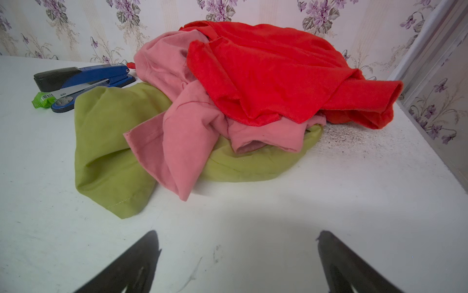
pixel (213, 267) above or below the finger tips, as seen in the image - below
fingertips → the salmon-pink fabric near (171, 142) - 11.3 centimeters
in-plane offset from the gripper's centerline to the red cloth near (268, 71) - right 4.7 centimeters / up 7.0 centimeters
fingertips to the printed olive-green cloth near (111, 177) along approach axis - 7.8 centimeters
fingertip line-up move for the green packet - left 36.5 centimeters / up 1.9 centimeters
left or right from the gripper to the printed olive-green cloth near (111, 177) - left
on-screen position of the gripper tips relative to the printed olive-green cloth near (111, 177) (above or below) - below
